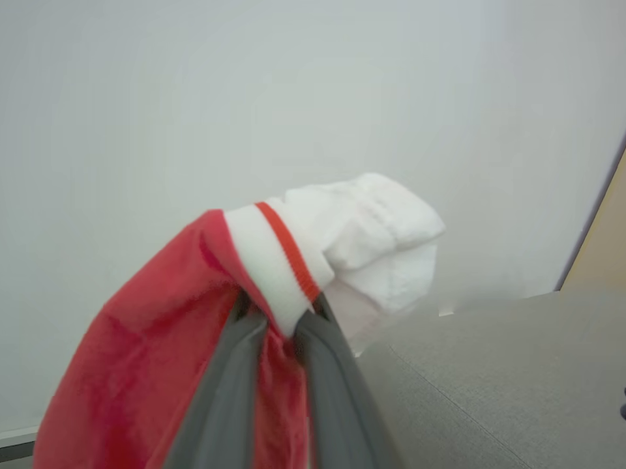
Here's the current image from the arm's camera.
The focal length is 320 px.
Camera distance of the surface at [182, 105] (inches)?
18.6in
50in: is the surface at [413, 131] farther than that from the camera? (yes/no)
no
distance camera the surface at [594, 141]
I need it in inches.
48.6in
Which of these two is further from the camera: the surface at [543, 233], the surface at [460, 449]?
the surface at [543, 233]
What's the camera's distance to the surface at [34, 303] (inches)?
17.1in
